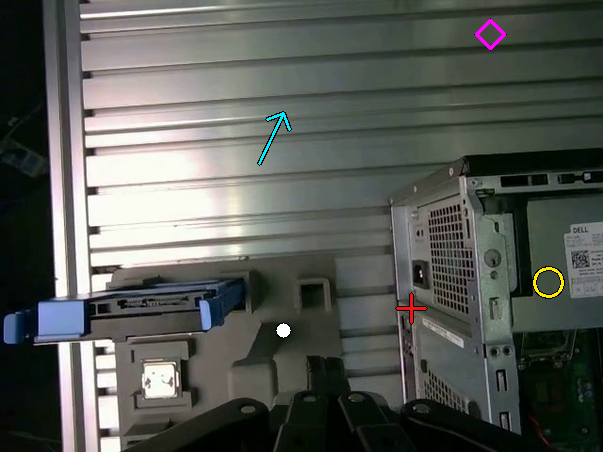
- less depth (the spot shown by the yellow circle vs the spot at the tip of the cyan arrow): The spot shown by the yellow circle.
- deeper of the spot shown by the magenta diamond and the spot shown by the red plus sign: The spot shown by the magenta diamond.
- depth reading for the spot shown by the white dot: 36.1 centimeters.
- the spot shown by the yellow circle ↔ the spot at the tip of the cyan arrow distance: 27.4 centimeters.
